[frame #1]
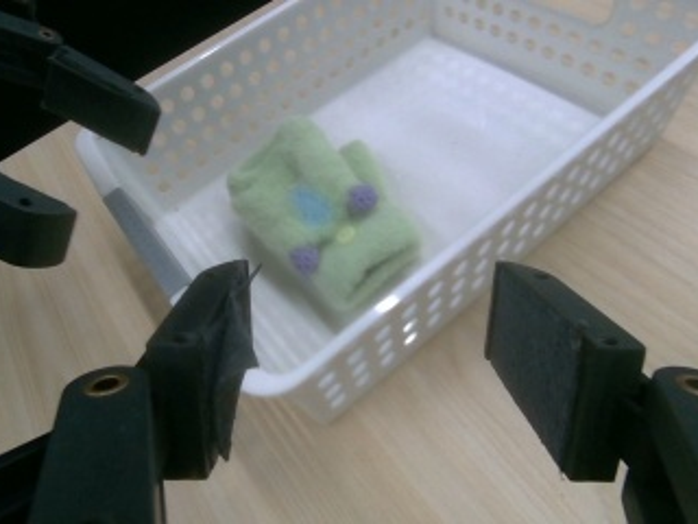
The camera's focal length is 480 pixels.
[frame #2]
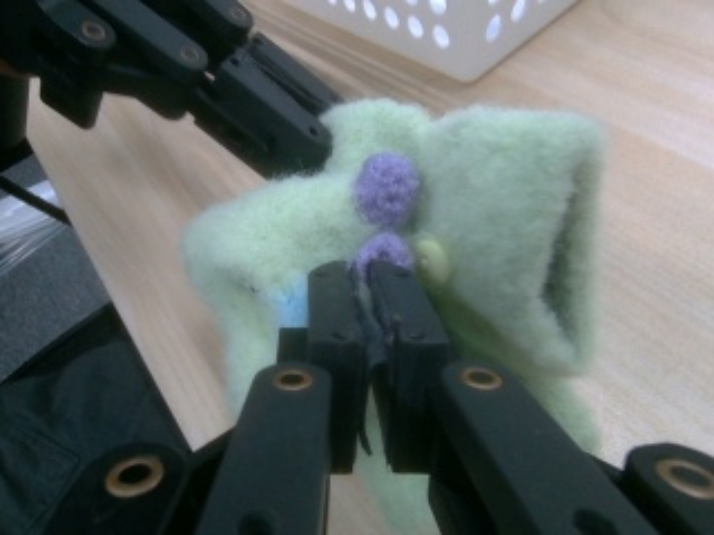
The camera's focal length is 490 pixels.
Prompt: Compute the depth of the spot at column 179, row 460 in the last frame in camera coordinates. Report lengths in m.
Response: The spot at column 179, row 460 in the last frame has a depth from the camera of 0.055 m.

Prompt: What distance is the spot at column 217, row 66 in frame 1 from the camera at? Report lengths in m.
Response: From the lens, the spot at column 217, row 66 in frame 1 is about 0.295 m away.

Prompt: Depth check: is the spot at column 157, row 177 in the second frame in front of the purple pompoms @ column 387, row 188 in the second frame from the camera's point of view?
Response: No.

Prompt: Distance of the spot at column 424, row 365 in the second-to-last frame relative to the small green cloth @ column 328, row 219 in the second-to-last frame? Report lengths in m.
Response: The spot at column 424, row 365 in the second-to-last frame lies at a distance from the small green cloth @ column 328, row 219 in the second-to-last frame of about 0.089 m.

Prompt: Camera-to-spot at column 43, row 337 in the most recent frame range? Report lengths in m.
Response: The spot at column 43, row 337 in the most recent frame sits 1.001 m from the camera.

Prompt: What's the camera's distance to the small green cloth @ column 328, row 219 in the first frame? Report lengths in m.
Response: The small green cloth @ column 328, row 219 in the first frame lies at roughly 0.247 m from the camera.

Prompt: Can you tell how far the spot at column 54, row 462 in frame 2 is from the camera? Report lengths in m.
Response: The spot at column 54, row 462 in frame 2 sits 0.256 m from the camera.

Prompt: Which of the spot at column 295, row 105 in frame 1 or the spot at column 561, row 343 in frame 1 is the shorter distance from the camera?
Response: Out of the spot at column 295, row 105 in frame 1 and the spot at column 561, row 343 in frame 1, closest to the camera is the spot at column 561, row 343 in frame 1.

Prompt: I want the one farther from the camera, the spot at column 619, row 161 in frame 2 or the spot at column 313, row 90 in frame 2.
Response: Between the spot at column 619, row 161 in frame 2 and the spot at column 313, row 90 in frame 2, the more distant from the lens is the spot at column 619, row 161 in frame 2.

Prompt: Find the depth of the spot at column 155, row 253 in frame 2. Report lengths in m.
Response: The spot at column 155, row 253 in frame 2 is at a depth of 0.202 m.

